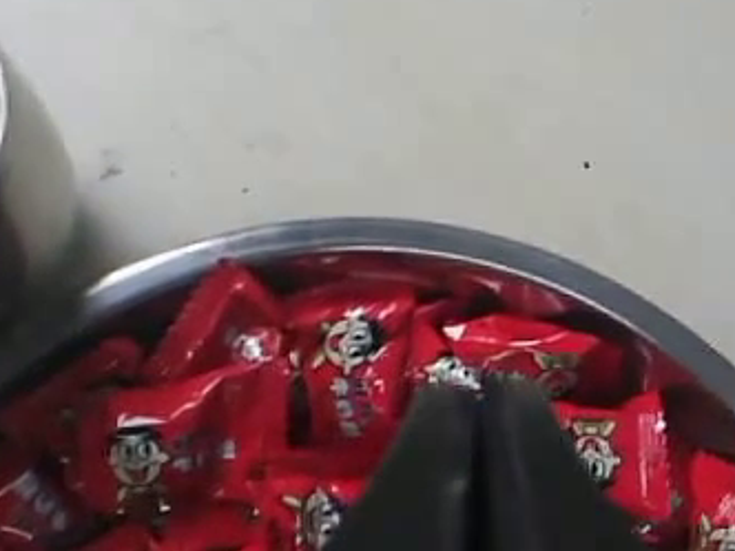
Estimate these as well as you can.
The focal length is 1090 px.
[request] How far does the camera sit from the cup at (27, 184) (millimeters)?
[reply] 217mm
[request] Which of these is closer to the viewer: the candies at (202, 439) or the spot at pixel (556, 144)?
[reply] The candies at (202, 439)
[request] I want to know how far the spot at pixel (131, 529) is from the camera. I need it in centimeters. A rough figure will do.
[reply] 24cm
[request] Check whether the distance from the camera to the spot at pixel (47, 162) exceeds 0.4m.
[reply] No
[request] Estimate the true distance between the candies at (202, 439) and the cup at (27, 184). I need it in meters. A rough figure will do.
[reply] 0.06m
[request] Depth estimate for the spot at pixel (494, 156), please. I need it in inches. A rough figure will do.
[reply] 12in
